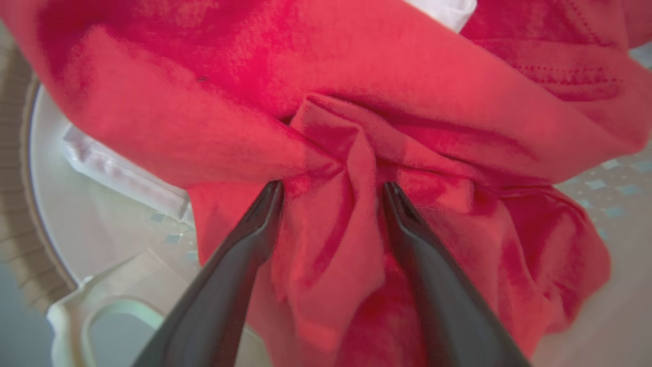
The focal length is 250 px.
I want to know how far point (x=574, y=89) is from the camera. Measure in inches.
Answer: 3.8 inches.
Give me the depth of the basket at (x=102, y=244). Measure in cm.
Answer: About 8.8 centimeters.
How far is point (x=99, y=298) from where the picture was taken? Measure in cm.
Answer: Point (x=99, y=298) sits about 7.6 centimeters away.
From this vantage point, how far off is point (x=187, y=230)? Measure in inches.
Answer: It's roughly 4.4 inches from the lens.
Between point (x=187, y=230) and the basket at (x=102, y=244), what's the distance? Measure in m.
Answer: The distance is about 0.031 meters.
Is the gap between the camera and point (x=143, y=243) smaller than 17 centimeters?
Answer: Yes
